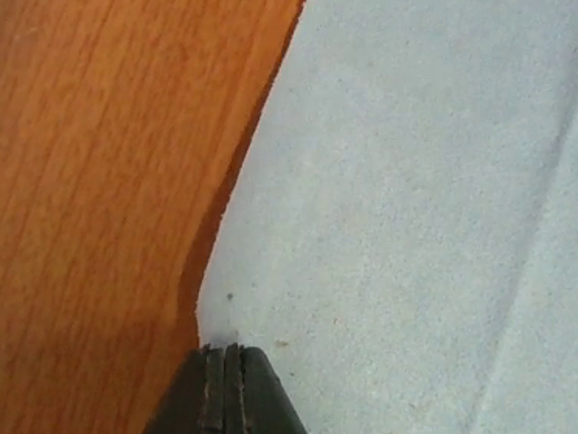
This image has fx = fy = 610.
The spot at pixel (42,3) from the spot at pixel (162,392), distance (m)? 0.071m
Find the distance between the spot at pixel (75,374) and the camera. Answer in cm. 10.1cm
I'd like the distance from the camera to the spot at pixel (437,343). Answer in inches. 4.2in
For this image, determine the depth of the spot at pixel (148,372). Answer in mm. 102mm
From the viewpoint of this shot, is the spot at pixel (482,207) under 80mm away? No
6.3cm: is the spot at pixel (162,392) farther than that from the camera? Yes
